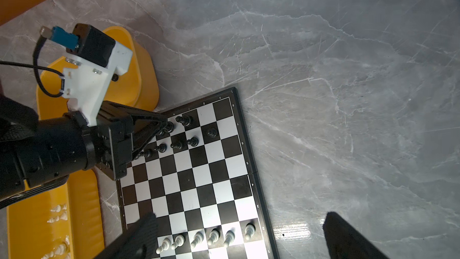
Q: How should the gripper move laterally to line up with the board at column 198, row 186: to the right or to the left? Return JSON.
A: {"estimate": "left"}
Q: Horizontally, is the black pawn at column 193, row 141 to the left or right of the gripper in the frame? Return JSON.
A: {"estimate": "left"}
Q: Horizontally in the image, which side of the black chessman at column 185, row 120 is the gripper on? Return JSON.
A: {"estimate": "right"}
